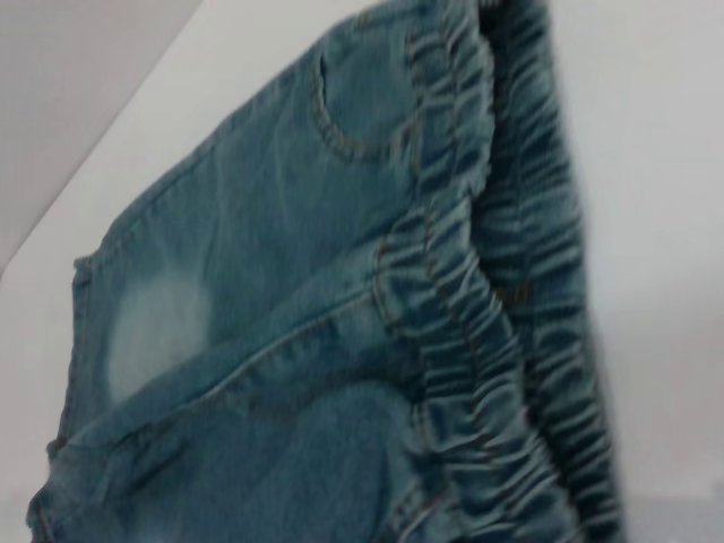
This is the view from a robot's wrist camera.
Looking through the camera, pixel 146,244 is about 0.51 metres away.
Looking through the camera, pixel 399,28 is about 0.29 metres away.
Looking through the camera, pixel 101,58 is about 0.58 metres away.
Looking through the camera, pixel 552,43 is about 0.24 metres away.
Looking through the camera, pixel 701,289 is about 0.19 metres away.
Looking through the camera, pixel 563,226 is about 0.22 metres away.
